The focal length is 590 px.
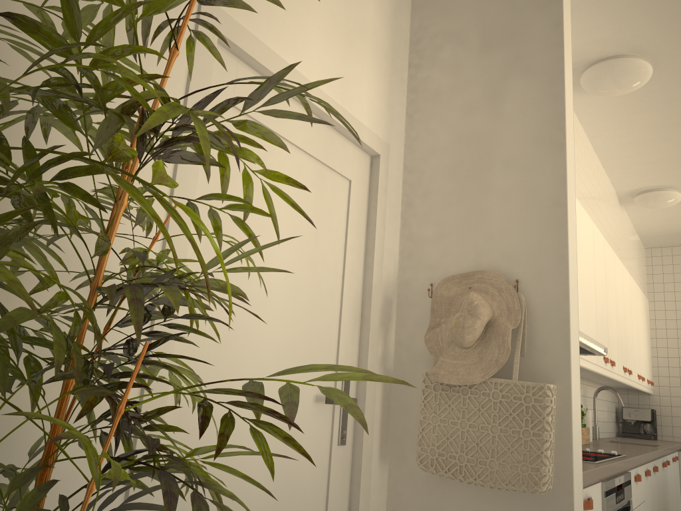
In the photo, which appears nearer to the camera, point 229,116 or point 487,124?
point 229,116

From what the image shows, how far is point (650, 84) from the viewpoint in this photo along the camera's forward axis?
3241 mm

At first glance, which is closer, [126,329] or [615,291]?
[126,329]

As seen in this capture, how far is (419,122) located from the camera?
7.57ft

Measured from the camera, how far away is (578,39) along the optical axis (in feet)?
9.53

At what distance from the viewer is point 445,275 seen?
6.85 ft

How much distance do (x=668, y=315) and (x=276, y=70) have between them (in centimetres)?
578

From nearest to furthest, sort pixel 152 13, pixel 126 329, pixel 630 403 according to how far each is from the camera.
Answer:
pixel 152 13, pixel 126 329, pixel 630 403

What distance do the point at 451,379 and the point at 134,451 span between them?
1.34 m

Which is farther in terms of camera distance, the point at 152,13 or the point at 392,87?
the point at 392,87

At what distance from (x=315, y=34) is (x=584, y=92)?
213 cm

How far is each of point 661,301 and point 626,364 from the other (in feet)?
6.47

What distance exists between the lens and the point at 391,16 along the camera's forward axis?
2311mm

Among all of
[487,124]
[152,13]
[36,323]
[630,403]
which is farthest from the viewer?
[630,403]

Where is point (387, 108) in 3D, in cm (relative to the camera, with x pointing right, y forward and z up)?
(18, 223, 54)

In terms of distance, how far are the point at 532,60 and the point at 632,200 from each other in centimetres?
339

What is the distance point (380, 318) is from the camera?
2068 mm

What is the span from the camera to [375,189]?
211 cm

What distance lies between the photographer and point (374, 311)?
201cm

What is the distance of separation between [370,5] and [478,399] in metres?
1.44

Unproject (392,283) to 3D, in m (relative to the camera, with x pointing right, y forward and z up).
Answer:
(0.19, 2.16, -0.12)

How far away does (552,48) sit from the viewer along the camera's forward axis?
2.08m

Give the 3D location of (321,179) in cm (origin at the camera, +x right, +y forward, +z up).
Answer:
(-6, 188, 23)
